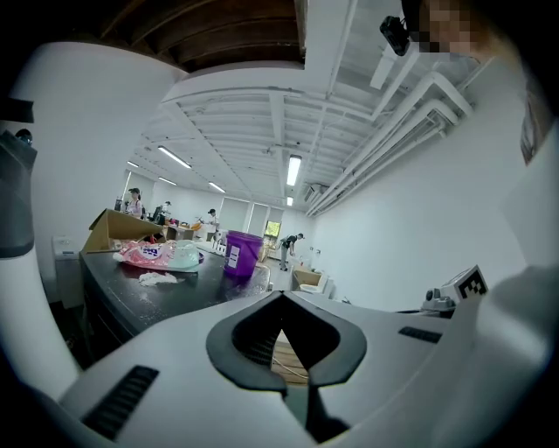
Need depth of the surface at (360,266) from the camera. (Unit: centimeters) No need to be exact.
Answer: 179 cm.
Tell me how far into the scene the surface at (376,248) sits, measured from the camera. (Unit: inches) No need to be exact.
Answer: 60 in.
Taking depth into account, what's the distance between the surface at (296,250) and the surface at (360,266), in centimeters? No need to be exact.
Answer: 258 cm.
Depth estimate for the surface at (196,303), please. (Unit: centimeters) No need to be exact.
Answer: 25 cm.
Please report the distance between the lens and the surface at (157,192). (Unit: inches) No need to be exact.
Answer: 152 in.
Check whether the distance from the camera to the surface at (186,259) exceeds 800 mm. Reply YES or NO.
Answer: NO.
